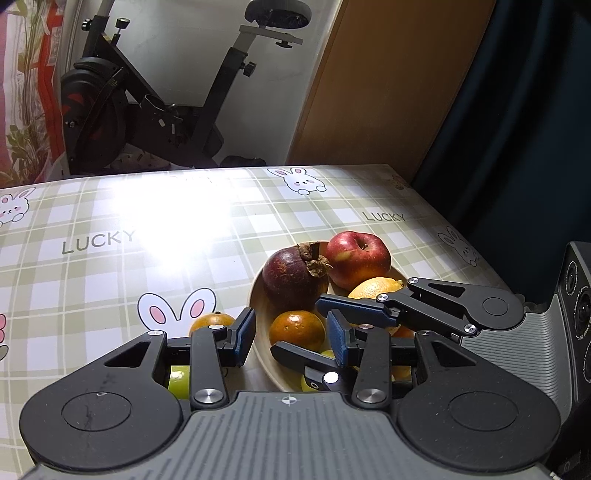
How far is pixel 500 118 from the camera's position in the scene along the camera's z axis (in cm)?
40.5

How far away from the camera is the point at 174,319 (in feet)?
0.717

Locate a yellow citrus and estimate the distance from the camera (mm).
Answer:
(373, 287), 224 mm

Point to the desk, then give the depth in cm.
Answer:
(110, 266), 23.3 cm

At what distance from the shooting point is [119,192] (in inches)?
12.14

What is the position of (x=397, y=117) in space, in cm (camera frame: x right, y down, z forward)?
(24.0, -29.5, 53.6)

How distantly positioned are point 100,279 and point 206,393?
22.4 centimetres

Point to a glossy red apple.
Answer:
[358,264]

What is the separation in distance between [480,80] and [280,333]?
64.4 centimetres

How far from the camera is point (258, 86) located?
1.112 m

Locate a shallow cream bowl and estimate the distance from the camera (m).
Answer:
[259,291], 0.236 m

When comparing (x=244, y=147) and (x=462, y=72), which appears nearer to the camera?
(x=462, y=72)

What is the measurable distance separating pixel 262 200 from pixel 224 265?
5.19 inches

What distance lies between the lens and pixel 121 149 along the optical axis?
3.037 ft

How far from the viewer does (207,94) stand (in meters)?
1.069

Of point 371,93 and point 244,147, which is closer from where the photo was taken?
point 371,93

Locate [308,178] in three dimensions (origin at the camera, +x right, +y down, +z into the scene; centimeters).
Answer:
(3.2, -11.9, 45.2)

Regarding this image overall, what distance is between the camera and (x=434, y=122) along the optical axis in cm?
53.0

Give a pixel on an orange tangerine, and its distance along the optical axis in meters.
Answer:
(297, 330), 0.199 meters

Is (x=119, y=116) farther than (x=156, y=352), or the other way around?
(x=119, y=116)

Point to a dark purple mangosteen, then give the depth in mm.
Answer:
[293, 283], 218 mm

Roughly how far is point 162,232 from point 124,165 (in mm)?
996

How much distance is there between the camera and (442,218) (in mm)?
504
